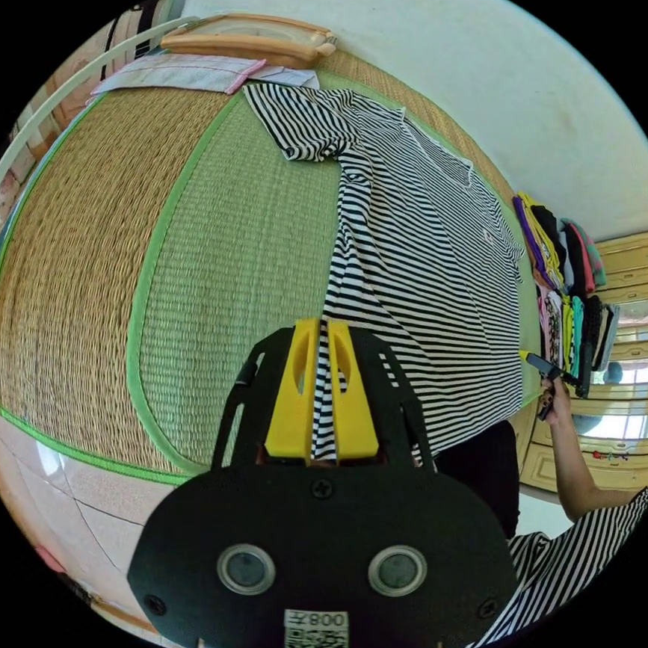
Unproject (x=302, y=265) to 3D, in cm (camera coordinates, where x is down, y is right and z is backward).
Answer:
(-7.4, -2.7, -25.9)

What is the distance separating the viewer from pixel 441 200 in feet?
1.369

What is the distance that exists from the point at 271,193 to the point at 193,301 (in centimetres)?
17.7

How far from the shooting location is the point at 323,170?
29.0 centimetres

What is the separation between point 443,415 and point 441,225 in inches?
15.75

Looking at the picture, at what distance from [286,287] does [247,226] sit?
0.092 m

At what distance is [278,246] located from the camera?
9.79 inches

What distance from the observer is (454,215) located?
0.433 m

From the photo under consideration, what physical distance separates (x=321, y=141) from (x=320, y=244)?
7.32 inches

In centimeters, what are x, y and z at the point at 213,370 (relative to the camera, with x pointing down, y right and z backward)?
(4.9, -11.8, -20.2)

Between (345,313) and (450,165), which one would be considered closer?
(345,313)

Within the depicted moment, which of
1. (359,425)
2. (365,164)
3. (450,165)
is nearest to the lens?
(359,425)

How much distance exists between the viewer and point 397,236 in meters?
0.331

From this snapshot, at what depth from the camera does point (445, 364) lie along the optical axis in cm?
35.8

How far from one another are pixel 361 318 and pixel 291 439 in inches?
9.09

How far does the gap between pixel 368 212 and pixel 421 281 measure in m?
0.150

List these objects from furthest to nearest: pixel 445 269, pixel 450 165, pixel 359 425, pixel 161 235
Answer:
pixel 450 165, pixel 445 269, pixel 161 235, pixel 359 425

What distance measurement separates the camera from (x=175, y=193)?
196 mm

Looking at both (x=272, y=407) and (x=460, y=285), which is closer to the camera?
(x=272, y=407)

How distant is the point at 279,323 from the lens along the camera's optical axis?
238mm

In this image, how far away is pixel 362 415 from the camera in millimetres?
71

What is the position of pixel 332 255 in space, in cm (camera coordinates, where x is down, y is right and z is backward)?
(-9.3, 1.2, -27.8)

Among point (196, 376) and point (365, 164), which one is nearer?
point (196, 376)
